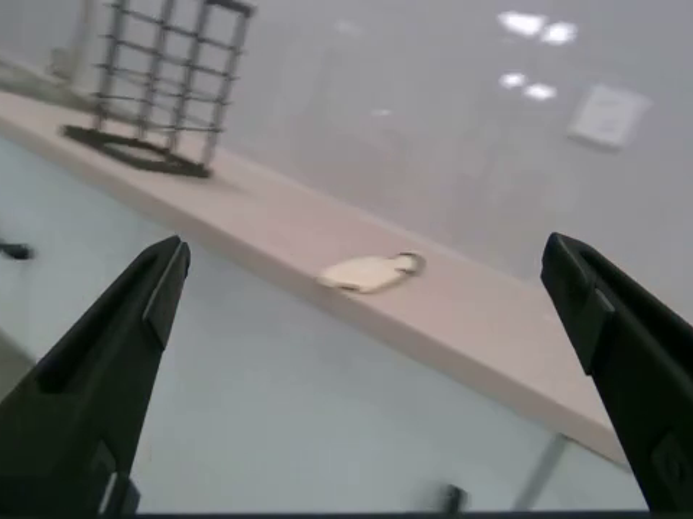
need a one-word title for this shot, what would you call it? Countertop
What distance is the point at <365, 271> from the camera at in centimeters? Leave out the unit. 36.9
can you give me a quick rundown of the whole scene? A tilted, wrist-level view of a pale counter with light cabinet fronts below and a shiny grey-white wall behind. A dark wire rack stands on the counter at the upper left, and a flat cream-coloured object with a dark loop at one end lies near the middle. Two black gripper fingers come in from the left and right edges.
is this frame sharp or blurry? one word Blurry
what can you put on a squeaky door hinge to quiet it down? A little oil or lubricant
